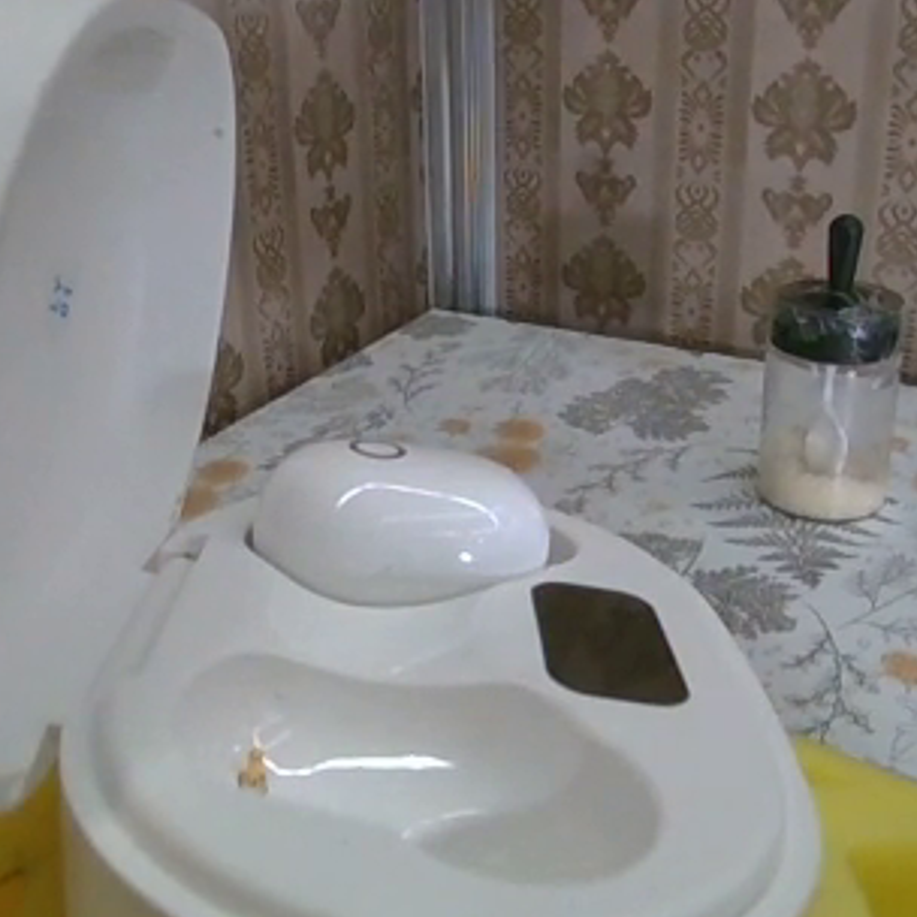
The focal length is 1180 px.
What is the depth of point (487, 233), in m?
0.930
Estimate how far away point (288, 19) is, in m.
0.741
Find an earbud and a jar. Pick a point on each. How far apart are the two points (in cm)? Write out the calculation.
Earbud: pixel (366, 520), depth: about 7.9 cm
Jar: pixel (837, 339), depth: about 55.7 cm
Gap in the image plane: about 20.2 cm
Depth gap = 55.7 - 7.9 = 47.8 cm
Distance = sqrt(gap in the image plane^2 + depth gap^2) = sqrt(20.2^2 + 47.8^2) = 51.9 cm
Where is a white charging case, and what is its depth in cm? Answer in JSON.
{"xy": [493, 828], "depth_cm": 5.7}
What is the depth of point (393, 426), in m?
0.711
